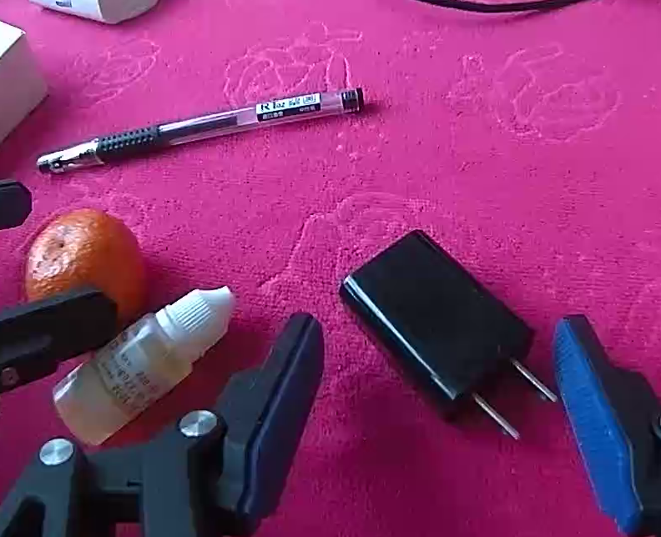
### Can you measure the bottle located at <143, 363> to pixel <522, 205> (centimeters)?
12.3 centimeters

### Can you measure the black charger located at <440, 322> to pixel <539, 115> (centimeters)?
10.1 centimeters

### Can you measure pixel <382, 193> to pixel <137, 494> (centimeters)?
12.1 centimeters

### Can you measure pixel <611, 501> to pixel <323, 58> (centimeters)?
20.1 centimeters

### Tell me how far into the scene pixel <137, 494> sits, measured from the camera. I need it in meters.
0.077 meters

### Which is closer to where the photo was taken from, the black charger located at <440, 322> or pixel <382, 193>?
the black charger located at <440, 322>

